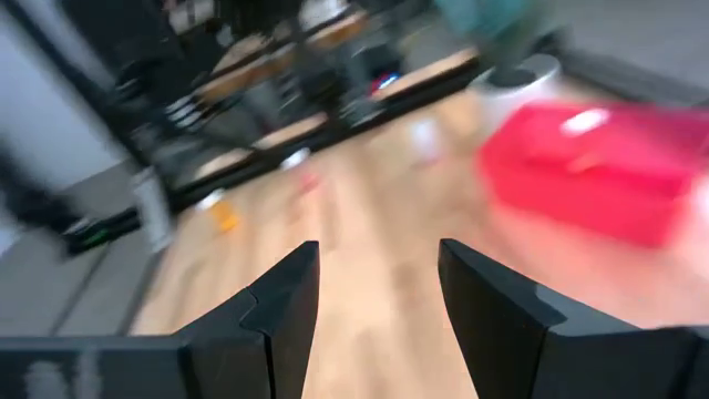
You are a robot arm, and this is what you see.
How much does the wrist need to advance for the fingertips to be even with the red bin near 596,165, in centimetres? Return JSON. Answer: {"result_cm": 29.8}
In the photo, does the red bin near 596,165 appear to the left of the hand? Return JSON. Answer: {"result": false}
